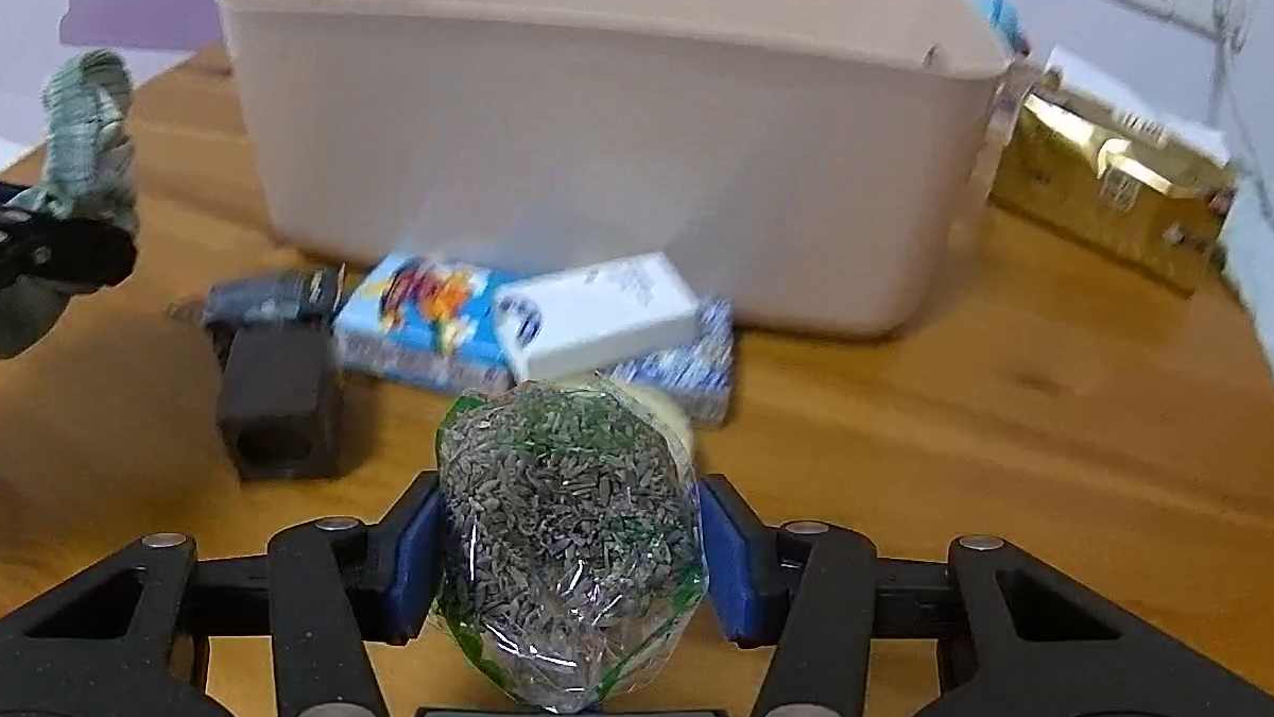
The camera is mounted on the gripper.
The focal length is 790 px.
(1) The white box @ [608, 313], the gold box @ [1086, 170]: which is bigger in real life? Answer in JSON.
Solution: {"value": "gold box"}
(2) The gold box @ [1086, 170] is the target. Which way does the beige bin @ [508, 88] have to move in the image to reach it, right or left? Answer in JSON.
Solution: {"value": "right"}
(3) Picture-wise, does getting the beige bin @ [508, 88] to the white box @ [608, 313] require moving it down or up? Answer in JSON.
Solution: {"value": "down"}
